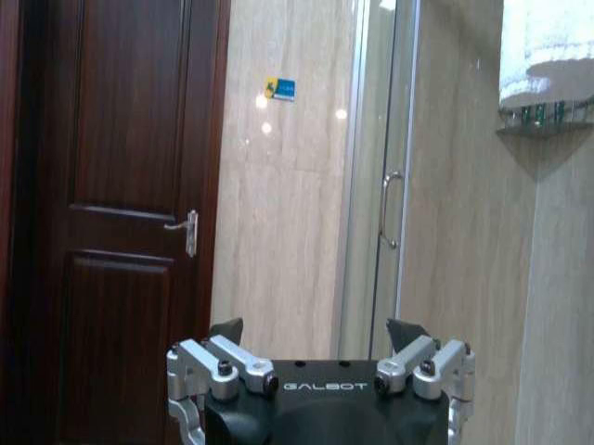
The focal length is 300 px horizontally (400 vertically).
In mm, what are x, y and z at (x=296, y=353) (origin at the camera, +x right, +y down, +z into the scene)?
(-25, 398, 1248)

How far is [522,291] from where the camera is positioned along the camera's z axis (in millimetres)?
1341

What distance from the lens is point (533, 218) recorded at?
4.357 ft

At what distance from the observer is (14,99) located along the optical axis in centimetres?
110.4

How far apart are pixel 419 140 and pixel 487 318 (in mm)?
669

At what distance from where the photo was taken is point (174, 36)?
1273 millimetres

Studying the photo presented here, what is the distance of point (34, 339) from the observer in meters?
1.230

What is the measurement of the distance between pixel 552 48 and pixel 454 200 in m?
0.904

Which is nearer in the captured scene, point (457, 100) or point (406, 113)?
point (406, 113)

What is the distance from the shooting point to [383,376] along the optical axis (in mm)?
134

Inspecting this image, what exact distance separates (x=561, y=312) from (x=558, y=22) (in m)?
1.051

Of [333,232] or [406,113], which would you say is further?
[333,232]

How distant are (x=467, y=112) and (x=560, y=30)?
928 mm

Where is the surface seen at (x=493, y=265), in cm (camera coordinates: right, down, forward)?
(84.1, 13.6, 133.8)

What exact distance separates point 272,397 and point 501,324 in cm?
153.7

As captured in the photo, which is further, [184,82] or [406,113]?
[184,82]

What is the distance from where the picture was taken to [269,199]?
1.228 m

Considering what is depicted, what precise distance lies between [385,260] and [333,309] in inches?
17.49

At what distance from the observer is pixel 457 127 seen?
1.307m

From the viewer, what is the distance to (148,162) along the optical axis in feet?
4.172

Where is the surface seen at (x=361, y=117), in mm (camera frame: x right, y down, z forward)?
(242, -332, 1247)
